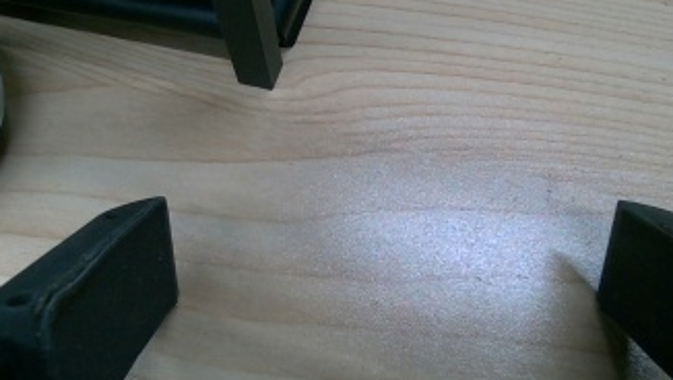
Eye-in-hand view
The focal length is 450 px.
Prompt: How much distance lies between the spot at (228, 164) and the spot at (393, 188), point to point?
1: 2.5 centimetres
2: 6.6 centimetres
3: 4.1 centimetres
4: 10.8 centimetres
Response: 3

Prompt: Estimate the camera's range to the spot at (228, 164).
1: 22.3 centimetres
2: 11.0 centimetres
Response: 2

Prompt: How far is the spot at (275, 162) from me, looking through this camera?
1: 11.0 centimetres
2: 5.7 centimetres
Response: 1

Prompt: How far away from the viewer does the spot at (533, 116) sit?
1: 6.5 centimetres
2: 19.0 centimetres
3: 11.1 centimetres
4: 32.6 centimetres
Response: 3

